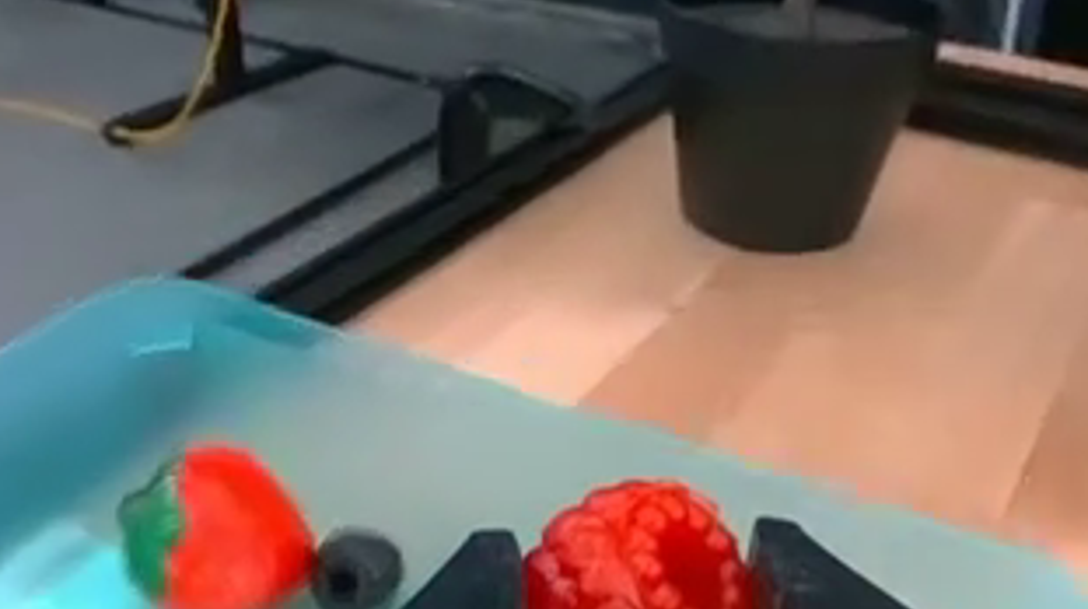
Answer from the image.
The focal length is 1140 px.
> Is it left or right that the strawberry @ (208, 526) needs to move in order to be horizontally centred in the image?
Right
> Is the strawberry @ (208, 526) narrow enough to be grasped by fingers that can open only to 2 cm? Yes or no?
No
